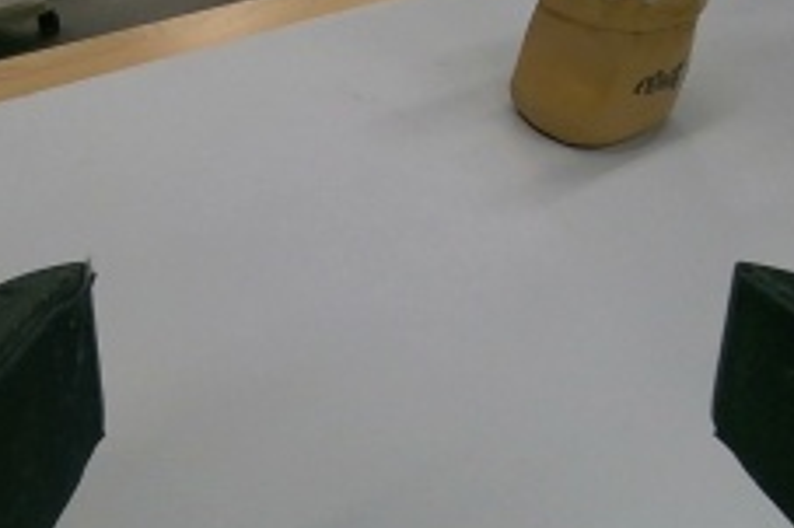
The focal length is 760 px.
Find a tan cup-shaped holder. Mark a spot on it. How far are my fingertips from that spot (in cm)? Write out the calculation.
Where the fingertips would meet: pixel (394, 307), depth ≈ 11.4 cm
Tan cup-shaped holder: pixel (603, 50), depth ≈ 33.7 cm
Ahead = object depth - fingertip depth = 33.7 - 11.4 = 22.3 cm
Right of the fingertips ≈ 11.2 cm
Down from the fingertips ≈ -10.0 cm
Total distance = √(ahead² + right² + down²) = √(22.3² + 11.2² + (-10.0)²) = 26.9 cm
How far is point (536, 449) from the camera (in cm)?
23.8
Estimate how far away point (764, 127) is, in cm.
38.2
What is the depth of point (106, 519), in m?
0.22
